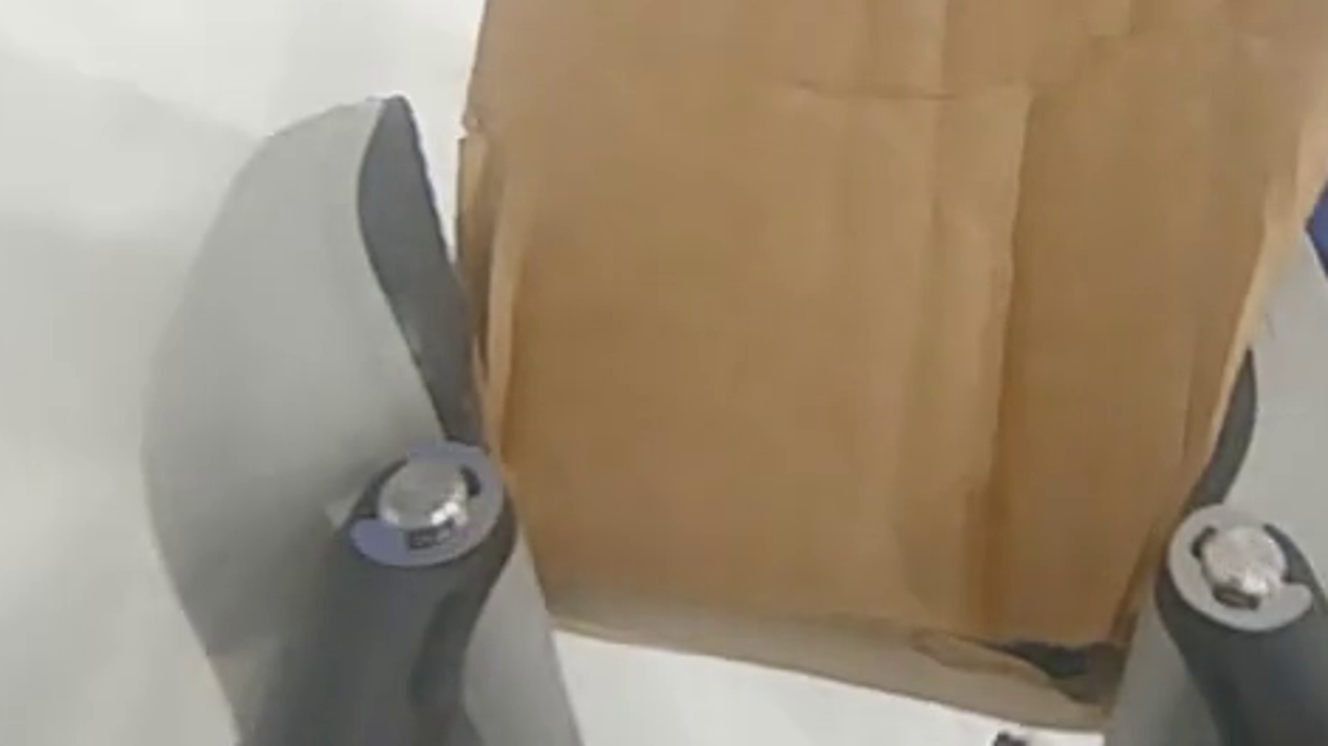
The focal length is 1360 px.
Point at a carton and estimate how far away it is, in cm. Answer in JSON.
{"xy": [880, 111], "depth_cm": 11.3}
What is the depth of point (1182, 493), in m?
0.106
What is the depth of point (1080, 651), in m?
0.109
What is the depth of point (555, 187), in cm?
11.5
